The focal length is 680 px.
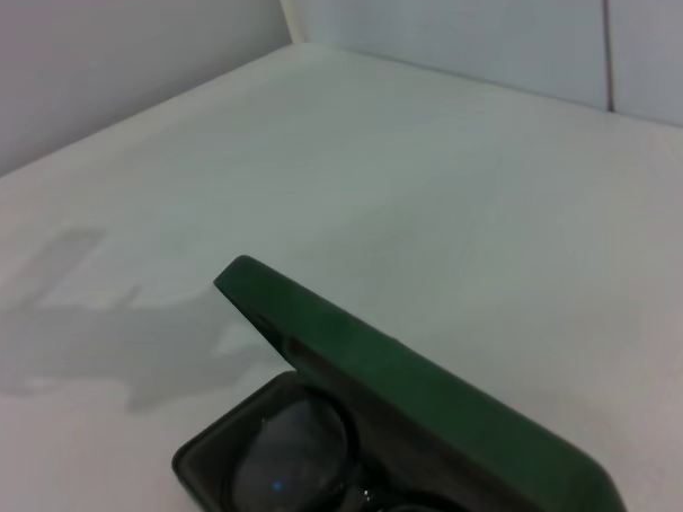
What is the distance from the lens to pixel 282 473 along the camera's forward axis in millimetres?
272

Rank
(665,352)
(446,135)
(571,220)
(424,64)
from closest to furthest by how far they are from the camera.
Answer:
(665,352) < (571,220) < (446,135) < (424,64)

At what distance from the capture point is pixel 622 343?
295 millimetres

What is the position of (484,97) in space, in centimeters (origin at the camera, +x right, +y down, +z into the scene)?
(11.0, -12.2, 53.0)

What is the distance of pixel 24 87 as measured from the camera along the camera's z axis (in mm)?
642

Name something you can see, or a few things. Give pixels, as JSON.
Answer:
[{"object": "lid", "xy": [431, 378]}]

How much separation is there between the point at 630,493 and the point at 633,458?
15 millimetres

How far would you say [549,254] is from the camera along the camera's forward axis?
1.165ft

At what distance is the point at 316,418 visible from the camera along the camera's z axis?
0.949 ft

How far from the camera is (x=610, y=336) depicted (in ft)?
0.983

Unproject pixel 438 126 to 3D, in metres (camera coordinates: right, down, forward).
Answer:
(0.072, -0.096, 0.508)

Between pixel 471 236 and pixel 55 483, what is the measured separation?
24.3cm

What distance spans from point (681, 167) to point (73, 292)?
1.227ft

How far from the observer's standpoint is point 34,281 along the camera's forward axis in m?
0.464

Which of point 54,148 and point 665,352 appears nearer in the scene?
point 665,352

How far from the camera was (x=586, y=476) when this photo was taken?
161mm

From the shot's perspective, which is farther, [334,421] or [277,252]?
[277,252]

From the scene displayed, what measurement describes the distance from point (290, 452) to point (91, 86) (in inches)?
20.29
